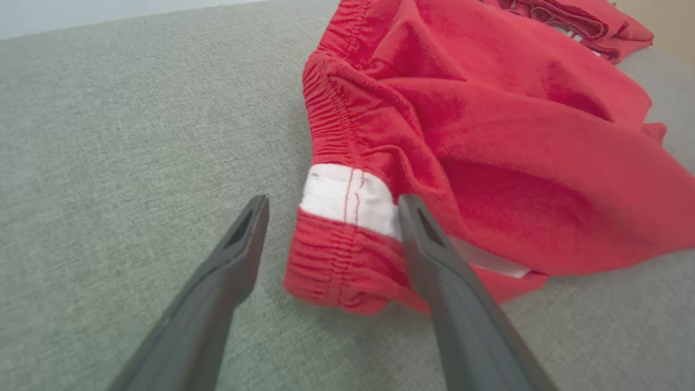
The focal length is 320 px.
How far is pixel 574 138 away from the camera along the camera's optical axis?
12.5 cm

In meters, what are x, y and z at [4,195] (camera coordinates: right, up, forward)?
(-0.140, 0.000, 0.116)

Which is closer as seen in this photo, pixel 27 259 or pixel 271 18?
pixel 27 259

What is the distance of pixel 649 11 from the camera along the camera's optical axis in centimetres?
86.4

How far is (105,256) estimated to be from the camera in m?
0.110

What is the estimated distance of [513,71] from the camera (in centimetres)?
14.2

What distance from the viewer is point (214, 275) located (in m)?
0.074

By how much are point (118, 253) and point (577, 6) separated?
41.9 cm

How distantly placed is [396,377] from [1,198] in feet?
0.555

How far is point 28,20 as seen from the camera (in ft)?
1.034

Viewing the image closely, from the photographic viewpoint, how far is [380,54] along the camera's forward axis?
144mm

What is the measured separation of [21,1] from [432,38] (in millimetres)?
448

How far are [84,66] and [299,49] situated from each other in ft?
0.455

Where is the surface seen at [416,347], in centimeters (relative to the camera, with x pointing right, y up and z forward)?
(2.5, -5.6, 11.7)

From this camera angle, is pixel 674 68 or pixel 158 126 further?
pixel 674 68

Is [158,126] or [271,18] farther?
[271,18]

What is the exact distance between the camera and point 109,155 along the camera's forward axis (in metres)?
0.138

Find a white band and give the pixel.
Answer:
(349, 198)
